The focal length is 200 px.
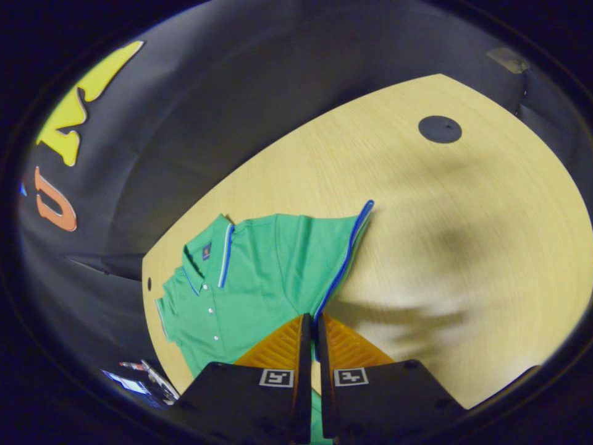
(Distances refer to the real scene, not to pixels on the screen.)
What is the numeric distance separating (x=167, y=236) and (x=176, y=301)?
0.237 m

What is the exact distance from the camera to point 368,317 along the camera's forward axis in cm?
15.0

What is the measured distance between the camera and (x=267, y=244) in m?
0.247

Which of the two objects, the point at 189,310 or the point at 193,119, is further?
the point at 189,310

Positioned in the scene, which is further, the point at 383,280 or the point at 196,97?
the point at 196,97

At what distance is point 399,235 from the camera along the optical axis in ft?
0.529

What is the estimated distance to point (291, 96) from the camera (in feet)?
0.791

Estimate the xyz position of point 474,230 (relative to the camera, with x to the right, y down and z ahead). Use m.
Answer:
(0.153, 0.007, 0.119)

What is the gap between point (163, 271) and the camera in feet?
1.467

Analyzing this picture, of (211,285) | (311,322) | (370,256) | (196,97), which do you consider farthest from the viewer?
(211,285)

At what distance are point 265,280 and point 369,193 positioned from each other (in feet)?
0.542

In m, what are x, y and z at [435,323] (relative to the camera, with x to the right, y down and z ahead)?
(0.114, 0.096, 0.114)

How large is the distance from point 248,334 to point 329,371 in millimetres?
187

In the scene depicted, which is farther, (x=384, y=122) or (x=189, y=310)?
(x=189, y=310)

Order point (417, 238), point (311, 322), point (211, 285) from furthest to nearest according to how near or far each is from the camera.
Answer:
point (211, 285) > point (417, 238) > point (311, 322)

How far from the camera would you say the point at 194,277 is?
12.57 inches

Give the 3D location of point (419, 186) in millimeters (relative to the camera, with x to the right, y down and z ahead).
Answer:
(119, -41, 164)

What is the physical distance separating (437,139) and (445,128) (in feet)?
0.091

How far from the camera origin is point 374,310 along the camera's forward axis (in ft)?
0.493

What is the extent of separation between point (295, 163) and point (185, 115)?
19.9 cm

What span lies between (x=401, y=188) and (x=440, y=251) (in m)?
0.080

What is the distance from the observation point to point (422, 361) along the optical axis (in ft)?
0.338

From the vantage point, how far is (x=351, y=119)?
0.244 meters
